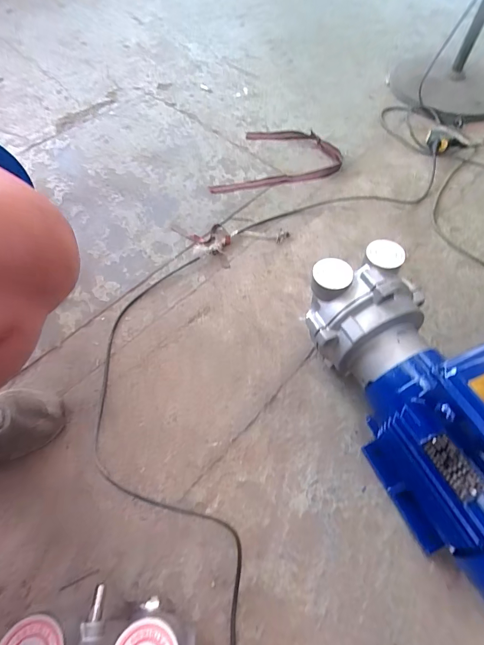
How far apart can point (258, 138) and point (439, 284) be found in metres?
0.730

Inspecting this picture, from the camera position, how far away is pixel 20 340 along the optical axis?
0.343 m

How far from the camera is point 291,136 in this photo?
109.8 centimetres

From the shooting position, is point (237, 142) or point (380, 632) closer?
point (380, 632)

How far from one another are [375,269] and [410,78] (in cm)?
111.2

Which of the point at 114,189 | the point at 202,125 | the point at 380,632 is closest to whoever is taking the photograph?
the point at 380,632

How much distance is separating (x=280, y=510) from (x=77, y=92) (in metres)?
1.534

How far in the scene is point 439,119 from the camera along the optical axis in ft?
3.720

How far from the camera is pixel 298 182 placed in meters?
1.000

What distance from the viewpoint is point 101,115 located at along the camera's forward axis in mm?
1187

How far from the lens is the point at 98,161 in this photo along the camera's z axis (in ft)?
3.464

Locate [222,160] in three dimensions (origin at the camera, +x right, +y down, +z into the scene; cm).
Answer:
(-5.9, -50.7, 106.0)

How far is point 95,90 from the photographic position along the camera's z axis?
125.4 cm

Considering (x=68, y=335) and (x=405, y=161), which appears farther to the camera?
(x=405, y=161)

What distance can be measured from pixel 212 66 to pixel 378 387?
4.920 feet

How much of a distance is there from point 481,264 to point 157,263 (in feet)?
2.730

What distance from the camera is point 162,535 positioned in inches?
21.82

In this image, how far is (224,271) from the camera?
32.76 inches

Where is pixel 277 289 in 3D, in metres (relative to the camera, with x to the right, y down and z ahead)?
(0.087, -0.079, 0.803)

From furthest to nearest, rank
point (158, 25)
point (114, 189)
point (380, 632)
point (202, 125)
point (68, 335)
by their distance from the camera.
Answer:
point (158, 25) → point (202, 125) → point (114, 189) → point (68, 335) → point (380, 632)

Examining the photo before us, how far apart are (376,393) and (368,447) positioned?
129mm

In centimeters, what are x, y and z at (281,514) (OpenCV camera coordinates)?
(6.7, 32.2, 56.1)

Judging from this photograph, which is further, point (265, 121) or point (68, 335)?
point (265, 121)
